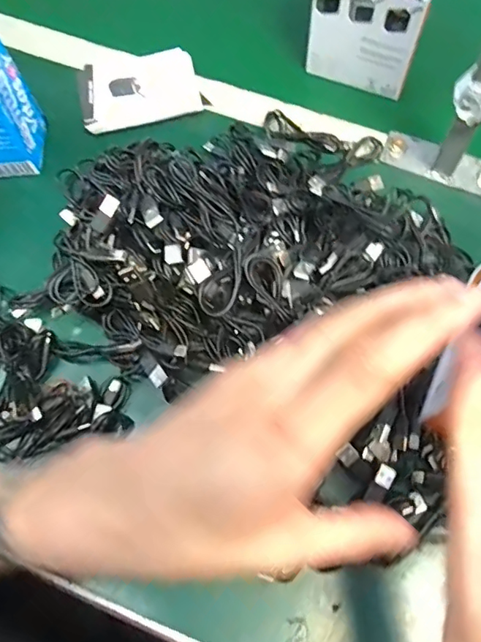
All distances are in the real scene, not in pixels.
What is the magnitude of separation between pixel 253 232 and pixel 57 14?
2.060 ft

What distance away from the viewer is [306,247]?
0.383 metres

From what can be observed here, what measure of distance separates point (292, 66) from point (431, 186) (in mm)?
495

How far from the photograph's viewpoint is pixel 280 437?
193mm

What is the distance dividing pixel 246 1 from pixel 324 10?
0.442 meters

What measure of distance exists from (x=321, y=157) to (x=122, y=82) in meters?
0.203

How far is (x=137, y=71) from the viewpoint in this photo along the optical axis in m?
0.494

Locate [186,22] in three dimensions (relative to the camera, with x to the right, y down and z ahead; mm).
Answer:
(-90, -499, 837)

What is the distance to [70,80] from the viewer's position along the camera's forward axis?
0.489m

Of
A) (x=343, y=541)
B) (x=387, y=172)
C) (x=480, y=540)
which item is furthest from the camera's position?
(x=387, y=172)

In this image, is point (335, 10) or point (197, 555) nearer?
point (197, 555)

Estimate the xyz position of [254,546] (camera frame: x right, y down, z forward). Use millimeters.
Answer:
(6, 85, 204)

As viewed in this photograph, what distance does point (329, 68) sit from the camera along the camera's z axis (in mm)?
487

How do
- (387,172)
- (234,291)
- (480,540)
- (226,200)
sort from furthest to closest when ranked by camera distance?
(387,172), (226,200), (234,291), (480,540)

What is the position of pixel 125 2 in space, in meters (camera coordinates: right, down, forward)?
(-0.184, -0.513, 0.811)

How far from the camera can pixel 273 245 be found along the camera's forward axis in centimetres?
38.0

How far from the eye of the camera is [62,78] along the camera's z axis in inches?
19.31

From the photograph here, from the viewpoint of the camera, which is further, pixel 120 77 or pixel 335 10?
pixel 120 77

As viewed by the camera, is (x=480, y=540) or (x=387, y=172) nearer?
(x=480, y=540)

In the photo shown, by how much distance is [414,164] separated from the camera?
453 millimetres

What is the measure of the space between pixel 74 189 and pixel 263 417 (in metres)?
0.293

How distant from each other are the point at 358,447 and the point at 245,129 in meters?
0.292

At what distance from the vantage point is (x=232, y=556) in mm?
203
